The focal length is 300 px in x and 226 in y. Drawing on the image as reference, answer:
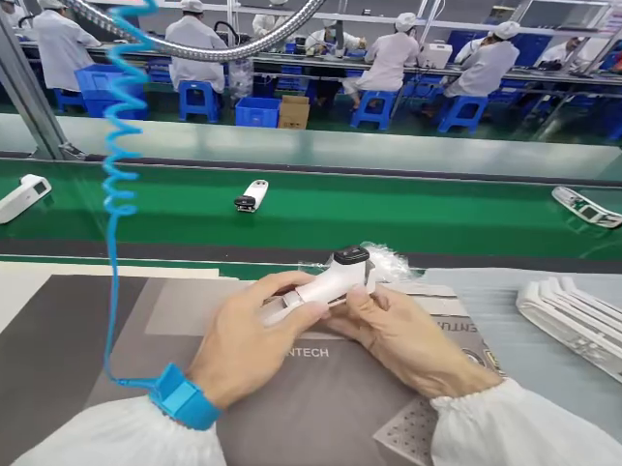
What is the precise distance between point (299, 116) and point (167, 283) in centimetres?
308.2

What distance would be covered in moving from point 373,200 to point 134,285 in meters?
0.493

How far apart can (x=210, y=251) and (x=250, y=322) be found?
0.212m

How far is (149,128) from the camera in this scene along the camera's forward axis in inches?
120.26

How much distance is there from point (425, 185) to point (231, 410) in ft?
2.020

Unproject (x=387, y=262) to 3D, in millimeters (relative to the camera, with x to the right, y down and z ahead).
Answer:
(94, 48, 399)

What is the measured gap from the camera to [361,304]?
27.8 cm

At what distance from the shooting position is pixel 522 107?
528.6 cm

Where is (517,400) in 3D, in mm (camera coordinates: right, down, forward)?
(138, 150, 234)

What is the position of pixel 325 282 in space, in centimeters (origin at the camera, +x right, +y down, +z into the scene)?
(1.2, 6.1, 29.1)

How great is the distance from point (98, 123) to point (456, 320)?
3673 mm

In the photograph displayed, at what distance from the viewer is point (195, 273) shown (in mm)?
371

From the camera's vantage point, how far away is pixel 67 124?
2663 millimetres

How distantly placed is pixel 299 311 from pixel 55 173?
68.2 centimetres

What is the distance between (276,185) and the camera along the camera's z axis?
613 millimetres

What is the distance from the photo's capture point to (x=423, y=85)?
174.17 inches

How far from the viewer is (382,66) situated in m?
3.036

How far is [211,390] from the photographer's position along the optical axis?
203 millimetres
